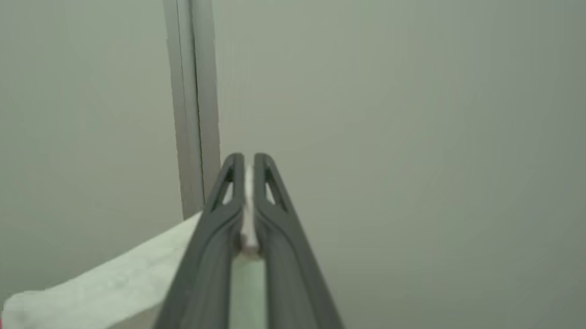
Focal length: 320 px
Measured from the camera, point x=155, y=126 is 19.5 in away.
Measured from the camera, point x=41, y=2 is 17.2 in away.
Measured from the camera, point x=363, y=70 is 18.7 in away.
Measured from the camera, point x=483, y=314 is 23.3 in away.
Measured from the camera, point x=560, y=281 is 22.6 in away.
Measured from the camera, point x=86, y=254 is 21.8 in away.
